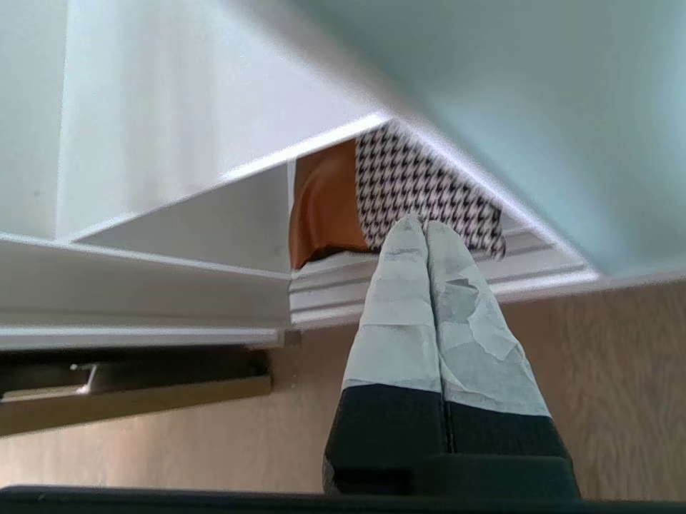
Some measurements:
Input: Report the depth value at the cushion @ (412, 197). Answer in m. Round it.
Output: It's about 0.70 m away.
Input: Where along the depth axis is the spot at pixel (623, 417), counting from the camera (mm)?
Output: That's 667 mm.
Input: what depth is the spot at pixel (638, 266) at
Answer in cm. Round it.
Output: About 57 cm.
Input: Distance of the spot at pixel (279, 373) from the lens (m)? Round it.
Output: 1.08 m or so.
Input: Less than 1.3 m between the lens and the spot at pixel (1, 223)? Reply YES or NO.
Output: YES
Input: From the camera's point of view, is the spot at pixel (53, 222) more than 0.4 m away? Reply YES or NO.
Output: YES
